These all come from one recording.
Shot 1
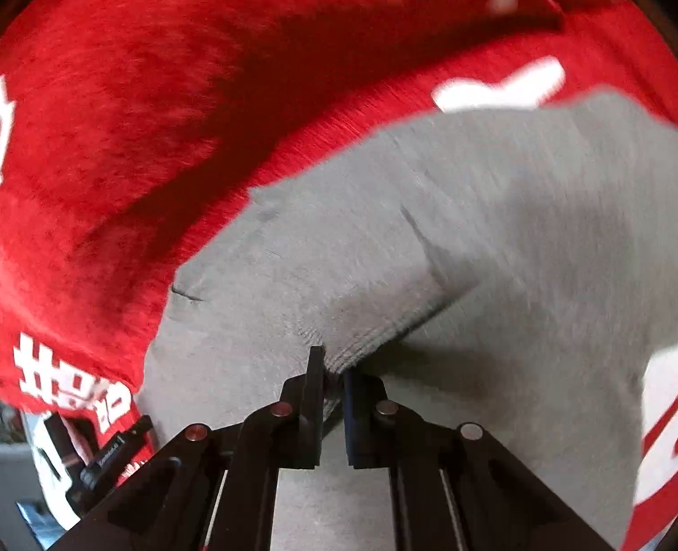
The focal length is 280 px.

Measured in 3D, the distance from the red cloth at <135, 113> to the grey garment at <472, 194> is 24.1 centimetres.
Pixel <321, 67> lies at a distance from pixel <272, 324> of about 20.4 centimetres.
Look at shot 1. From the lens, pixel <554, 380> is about 9.6 centimetres away.
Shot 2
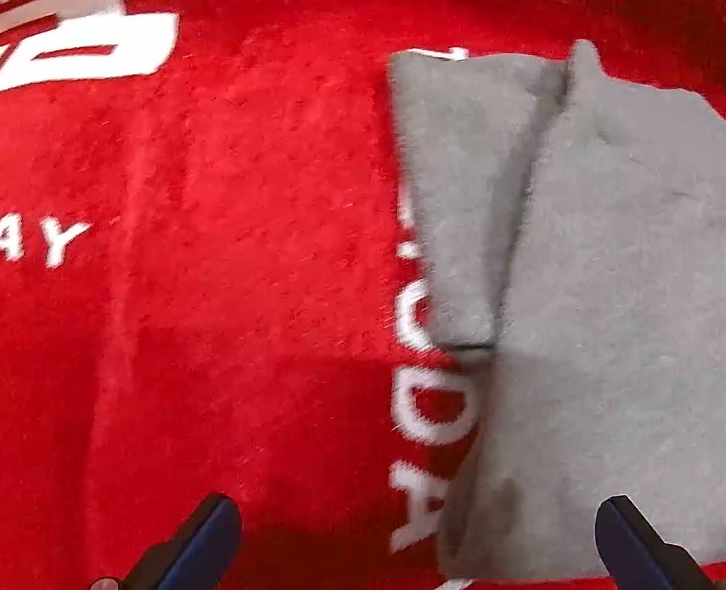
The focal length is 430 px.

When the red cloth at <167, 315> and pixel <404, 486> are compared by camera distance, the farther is the red cloth at <167, 315>.
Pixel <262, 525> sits 15.3 centimetres from the camera.
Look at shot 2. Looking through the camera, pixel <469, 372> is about 16.9 centimetres away.
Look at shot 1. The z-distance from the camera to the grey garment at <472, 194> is 13.6 centimetres.
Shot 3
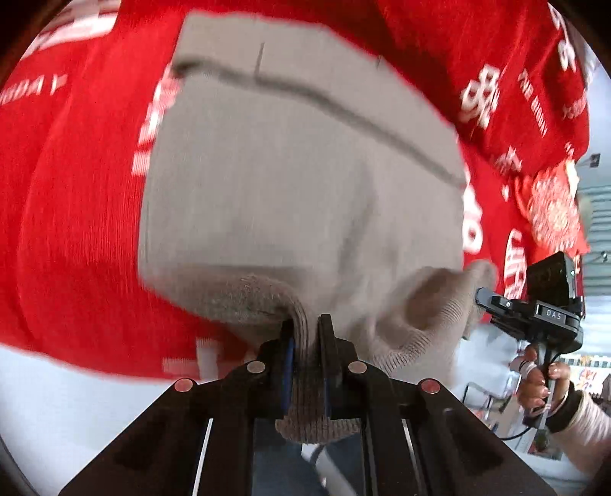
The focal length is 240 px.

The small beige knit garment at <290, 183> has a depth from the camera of 19.0 centimetres.
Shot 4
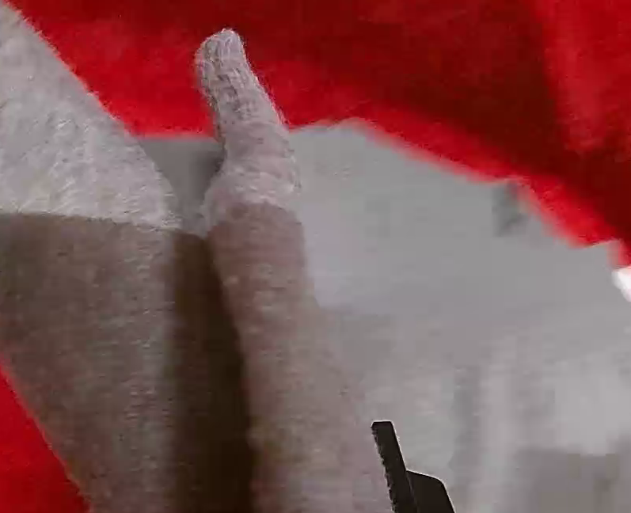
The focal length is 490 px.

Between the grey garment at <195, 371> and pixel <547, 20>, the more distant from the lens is pixel <547, 20>.
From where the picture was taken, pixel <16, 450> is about 14.7 centimetres away.
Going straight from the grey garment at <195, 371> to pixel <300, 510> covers 2.7 centimetres.
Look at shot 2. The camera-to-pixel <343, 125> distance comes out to 21.7 centimetres.
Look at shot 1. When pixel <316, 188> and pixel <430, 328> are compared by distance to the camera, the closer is pixel <430, 328>.
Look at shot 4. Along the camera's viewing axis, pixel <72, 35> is 17.3 centimetres out.
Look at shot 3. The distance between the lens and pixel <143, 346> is 15.1 centimetres.
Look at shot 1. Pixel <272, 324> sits 17.8 centimetres from the camera.
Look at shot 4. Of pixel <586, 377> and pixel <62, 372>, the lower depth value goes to pixel <62, 372>.
